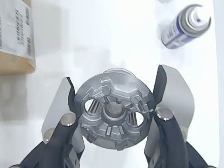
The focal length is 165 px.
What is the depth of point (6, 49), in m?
0.238
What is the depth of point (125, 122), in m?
0.109
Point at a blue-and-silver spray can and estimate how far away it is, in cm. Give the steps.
Location: (185, 27)
Endpoints: (176, 17), (193, 39)
Size in pixels = sqrt((193 - 176)^2 + (39 - 17)^2) = 28 px
True size ≈ 3.9 cm
Distance = focal length * true size / size in pixels = 165 * 3.9 / 28 = 23.0 cm
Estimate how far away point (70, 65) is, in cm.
31.0
